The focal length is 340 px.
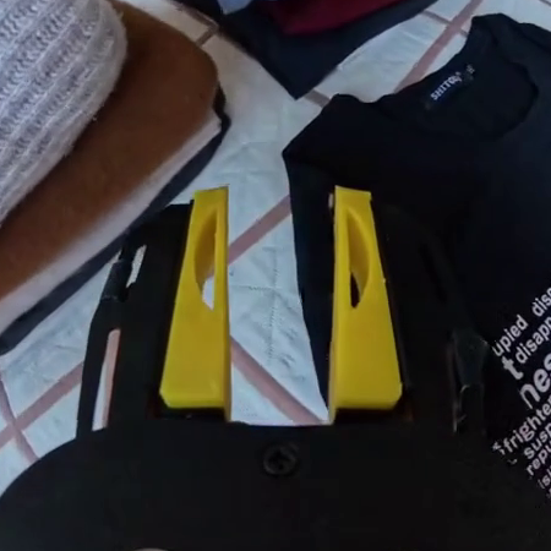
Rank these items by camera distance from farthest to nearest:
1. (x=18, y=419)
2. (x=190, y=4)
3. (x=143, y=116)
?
(x=190, y=4)
(x=18, y=419)
(x=143, y=116)

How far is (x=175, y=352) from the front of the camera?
0.075 m

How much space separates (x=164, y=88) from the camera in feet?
0.541

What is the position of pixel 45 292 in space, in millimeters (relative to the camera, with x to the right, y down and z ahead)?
(-157, 18, 207)

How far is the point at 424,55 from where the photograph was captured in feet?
0.840

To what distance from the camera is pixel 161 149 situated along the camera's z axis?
190 mm

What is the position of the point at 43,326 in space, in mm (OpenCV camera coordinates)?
(-177, 47, 232)

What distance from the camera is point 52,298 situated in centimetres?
21.7

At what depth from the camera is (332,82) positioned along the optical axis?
257 millimetres

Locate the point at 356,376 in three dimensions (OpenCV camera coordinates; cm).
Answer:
(1.7, 2.2, 7.2)

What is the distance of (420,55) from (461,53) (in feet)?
0.137

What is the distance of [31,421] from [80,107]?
0.236m

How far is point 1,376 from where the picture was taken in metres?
0.226

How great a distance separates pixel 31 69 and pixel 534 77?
1.211 feet

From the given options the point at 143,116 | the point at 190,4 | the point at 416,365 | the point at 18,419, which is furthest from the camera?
the point at 190,4

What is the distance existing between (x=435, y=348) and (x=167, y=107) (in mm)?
177

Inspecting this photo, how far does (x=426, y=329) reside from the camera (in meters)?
0.079

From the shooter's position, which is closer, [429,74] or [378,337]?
[378,337]

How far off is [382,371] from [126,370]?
0.055m

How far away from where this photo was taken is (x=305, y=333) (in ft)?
0.716

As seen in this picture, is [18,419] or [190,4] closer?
[18,419]

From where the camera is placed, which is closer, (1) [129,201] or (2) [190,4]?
(1) [129,201]

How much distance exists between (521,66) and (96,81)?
1.134 ft
